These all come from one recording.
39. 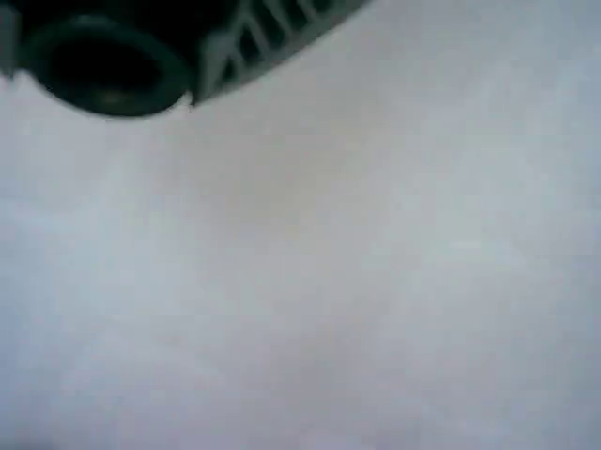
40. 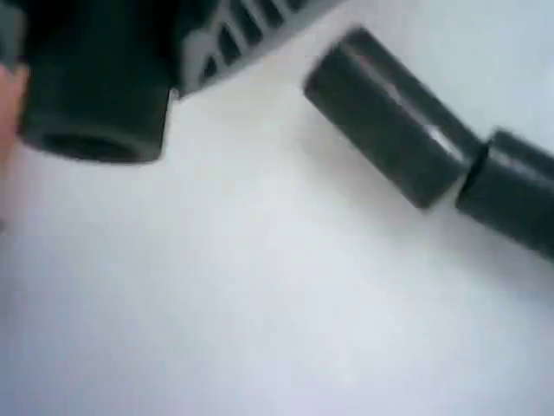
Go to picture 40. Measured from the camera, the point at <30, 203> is 19 centimeters away.
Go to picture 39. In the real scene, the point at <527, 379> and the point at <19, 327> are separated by 27 centimeters, point to point.
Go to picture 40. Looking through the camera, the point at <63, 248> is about 19 centimeters away.
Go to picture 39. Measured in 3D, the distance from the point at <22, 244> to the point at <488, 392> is 27 centimeters.
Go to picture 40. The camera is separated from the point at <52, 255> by 19 centimeters.
